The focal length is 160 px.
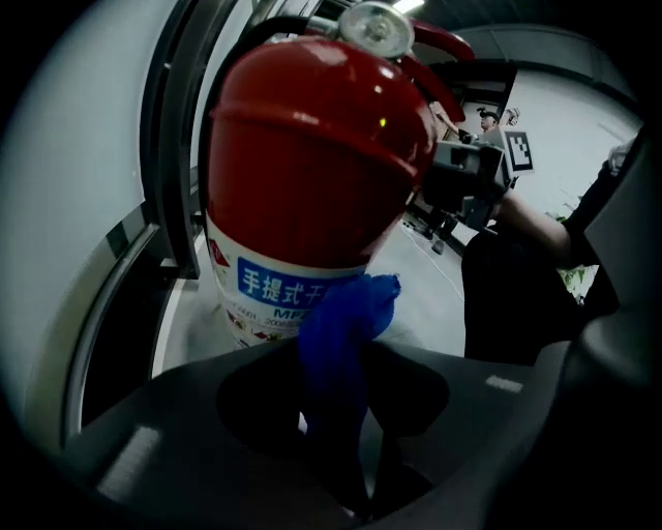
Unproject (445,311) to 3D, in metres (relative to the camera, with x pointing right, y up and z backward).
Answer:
(0.571, -0.239, -0.653)

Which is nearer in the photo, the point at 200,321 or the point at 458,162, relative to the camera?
the point at 458,162

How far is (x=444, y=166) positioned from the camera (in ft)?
0.500

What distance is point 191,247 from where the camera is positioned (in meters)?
0.240

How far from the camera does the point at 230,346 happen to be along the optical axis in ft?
0.856

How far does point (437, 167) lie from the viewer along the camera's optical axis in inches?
6.45

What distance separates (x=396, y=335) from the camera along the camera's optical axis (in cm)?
45.2

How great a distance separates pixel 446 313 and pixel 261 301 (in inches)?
33.59

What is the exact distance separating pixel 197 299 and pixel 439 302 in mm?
963

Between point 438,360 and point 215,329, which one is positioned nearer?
point 438,360

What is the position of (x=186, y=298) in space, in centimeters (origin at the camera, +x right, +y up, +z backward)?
(-33.8, -8.4, -28.7)

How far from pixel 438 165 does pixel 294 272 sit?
0.226 m

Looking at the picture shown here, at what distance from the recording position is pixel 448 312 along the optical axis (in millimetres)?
654

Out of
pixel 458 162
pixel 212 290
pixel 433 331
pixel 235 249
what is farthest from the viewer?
pixel 433 331

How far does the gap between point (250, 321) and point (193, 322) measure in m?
0.303

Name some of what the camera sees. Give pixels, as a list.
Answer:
- round silver pressure gauge (379, 28)

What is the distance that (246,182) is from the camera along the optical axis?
4.6 cm

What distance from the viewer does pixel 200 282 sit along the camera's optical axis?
334 mm
